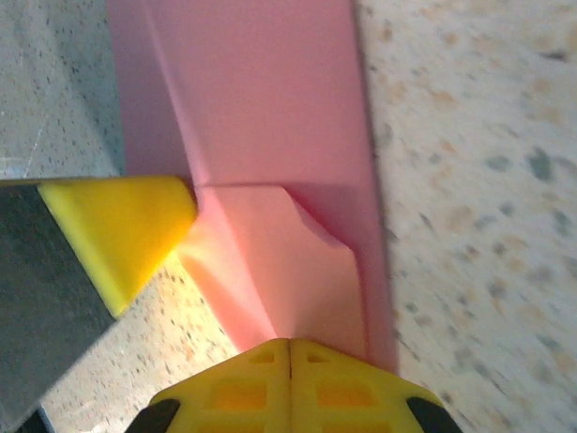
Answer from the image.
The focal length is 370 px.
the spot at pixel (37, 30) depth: 188 millimetres
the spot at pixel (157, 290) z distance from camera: 137 millimetres
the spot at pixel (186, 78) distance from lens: 111 millimetres
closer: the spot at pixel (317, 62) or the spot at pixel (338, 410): the spot at pixel (338, 410)
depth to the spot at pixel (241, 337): 107 millimetres
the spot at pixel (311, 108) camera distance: 83 millimetres
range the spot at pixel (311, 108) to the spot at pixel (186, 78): 48 millimetres
